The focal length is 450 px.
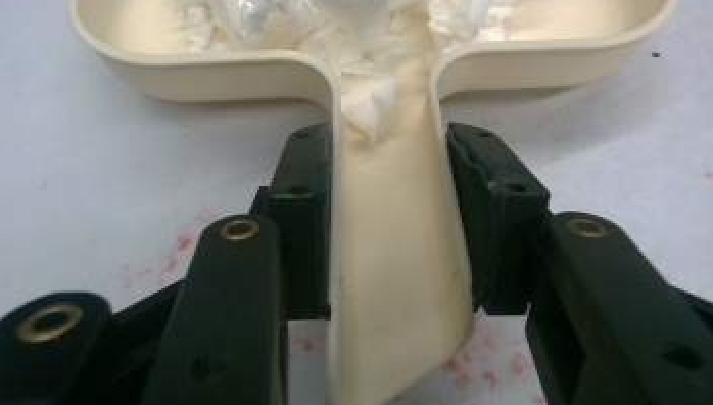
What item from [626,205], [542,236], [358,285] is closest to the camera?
[542,236]

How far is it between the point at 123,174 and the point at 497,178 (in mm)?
119

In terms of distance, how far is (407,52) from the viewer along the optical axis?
0.12 meters

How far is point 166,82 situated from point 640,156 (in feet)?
0.47

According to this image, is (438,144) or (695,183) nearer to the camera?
(438,144)

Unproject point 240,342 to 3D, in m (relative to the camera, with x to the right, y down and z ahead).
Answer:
(-0.014, 0.017, 0.054)

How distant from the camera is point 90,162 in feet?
0.47

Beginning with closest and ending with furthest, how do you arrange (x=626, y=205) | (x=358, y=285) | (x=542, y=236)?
(x=542, y=236), (x=358, y=285), (x=626, y=205)

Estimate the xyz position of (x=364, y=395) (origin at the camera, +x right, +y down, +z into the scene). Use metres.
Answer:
(0.002, 0.038, 0.088)

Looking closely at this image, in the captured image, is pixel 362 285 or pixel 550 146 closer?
pixel 362 285

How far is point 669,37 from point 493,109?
70 millimetres

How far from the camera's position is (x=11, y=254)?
135mm

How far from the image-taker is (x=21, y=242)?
0.447 ft

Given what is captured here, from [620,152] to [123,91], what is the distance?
0.17 meters

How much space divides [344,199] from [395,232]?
0.01 meters

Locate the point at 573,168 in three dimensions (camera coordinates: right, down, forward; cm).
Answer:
(6.7, -1.1, 13.6)

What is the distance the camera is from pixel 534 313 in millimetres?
76

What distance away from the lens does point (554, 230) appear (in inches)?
2.74

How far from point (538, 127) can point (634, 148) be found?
3.0 cm

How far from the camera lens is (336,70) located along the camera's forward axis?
0.11 metres

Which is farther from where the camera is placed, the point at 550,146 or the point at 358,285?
the point at 550,146

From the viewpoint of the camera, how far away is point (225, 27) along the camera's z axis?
126 millimetres

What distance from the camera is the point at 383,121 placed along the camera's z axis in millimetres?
109
